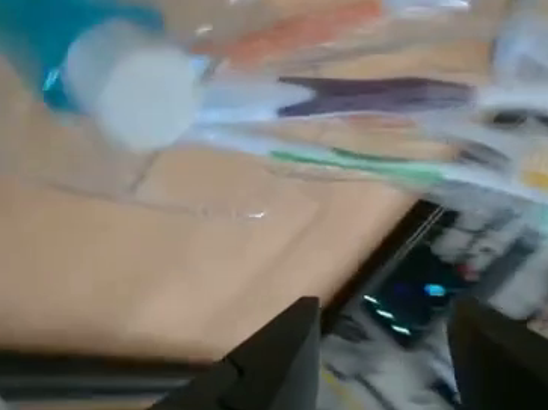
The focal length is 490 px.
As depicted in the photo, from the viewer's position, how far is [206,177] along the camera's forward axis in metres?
0.275

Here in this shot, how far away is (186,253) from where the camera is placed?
0.306 meters

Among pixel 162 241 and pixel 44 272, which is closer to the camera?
pixel 44 272

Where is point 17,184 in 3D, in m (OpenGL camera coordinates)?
(-0.103, 0.008, -0.211)

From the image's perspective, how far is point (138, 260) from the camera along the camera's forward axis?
11.16 inches

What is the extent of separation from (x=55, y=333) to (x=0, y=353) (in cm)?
2.7

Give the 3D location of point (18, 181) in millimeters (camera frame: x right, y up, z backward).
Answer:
(-102, 9, -211)

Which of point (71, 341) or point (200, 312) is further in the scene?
point (200, 312)

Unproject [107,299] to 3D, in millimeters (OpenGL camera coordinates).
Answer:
(-94, -54, -289)

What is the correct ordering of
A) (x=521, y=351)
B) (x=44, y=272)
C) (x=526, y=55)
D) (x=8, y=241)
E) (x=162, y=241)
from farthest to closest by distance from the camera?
(x=526, y=55) > (x=162, y=241) > (x=44, y=272) > (x=8, y=241) > (x=521, y=351)

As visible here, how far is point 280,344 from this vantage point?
0.077m

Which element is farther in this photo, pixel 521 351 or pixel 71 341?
pixel 71 341

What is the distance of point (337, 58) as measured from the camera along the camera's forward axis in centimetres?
27.9

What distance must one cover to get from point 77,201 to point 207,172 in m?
0.067

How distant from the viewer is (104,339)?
1.015 ft

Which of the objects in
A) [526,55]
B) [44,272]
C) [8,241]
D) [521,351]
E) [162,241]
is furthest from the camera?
[526,55]

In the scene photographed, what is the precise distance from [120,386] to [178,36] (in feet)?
0.737

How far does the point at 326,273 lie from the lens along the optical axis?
0.452 metres

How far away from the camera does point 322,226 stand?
39.3cm

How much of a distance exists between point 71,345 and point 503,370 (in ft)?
0.904

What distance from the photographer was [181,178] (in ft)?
0.870

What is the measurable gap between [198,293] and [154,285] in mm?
41

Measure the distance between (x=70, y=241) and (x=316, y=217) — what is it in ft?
0.602
